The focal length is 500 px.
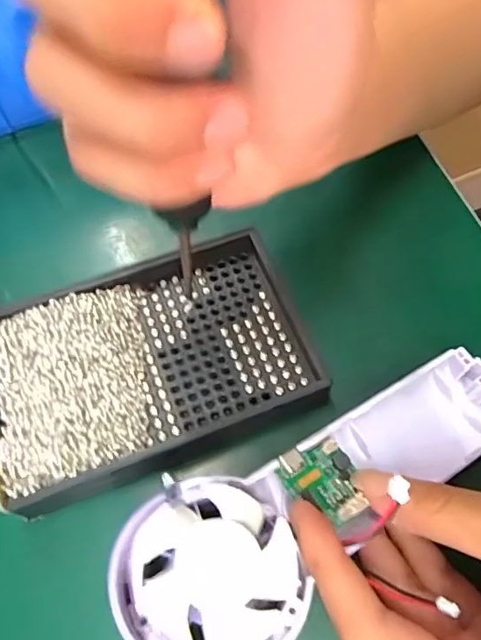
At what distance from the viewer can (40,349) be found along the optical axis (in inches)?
8.63

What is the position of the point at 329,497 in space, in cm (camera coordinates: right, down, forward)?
(3.4, 6.8, 18.2)

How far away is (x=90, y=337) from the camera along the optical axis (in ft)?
0.739

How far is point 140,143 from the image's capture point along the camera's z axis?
133 mm

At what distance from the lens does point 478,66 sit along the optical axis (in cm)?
27.9

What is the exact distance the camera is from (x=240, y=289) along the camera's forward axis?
0.243 m

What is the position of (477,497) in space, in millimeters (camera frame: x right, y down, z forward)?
(77, 59, 156)

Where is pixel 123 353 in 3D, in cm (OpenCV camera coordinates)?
(-5.1, 1.7, 22.5)

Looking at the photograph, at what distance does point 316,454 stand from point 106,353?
0.330ft

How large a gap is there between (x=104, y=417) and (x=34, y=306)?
63 mm

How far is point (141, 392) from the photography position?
218mm

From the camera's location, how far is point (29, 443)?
0.202 metres

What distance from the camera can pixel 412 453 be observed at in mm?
204

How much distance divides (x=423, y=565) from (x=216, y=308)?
14.0 centimetres

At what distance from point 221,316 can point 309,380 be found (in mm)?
51

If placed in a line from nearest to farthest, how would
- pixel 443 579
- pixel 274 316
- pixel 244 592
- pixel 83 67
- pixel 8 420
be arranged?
pixel 83 67, pixel 244 592, pixel 443 579, pixel 8 420, pixel 274 316

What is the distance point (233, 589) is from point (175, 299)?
134mm

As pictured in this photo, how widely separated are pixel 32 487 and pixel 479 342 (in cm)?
21.5

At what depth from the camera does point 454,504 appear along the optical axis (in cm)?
15.6

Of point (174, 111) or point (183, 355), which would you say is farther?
point (183, 355)

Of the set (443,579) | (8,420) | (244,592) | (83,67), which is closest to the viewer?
(83,67)

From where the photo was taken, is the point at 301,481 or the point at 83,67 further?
the point at 301,481
